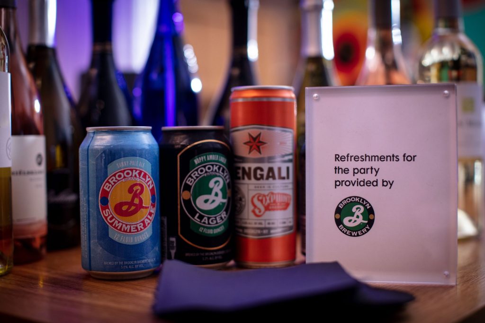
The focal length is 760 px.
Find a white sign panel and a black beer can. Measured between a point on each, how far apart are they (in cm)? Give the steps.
White sign panel: pixel (383, 181), depth ≈ 63.1 cm
Black beer can: pixel (197, 195), depth ≈ 64.8 cm
Offset across the image ≈ 15.5 cm
Depth offset = 64.8 - 63.1 = 1.7 cm
Distance = sqrt(offset across the image^2 + depth offset^2) = sqrt(15.5^2 + 1.7^2) = 15.6 cm
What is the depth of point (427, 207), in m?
0.623
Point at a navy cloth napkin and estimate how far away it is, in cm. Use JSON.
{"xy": [267, 291], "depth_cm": 54.7}
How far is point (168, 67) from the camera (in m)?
0.865
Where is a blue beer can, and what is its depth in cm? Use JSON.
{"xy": [120, 202], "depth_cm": 63.1}
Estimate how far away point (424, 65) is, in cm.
83.5
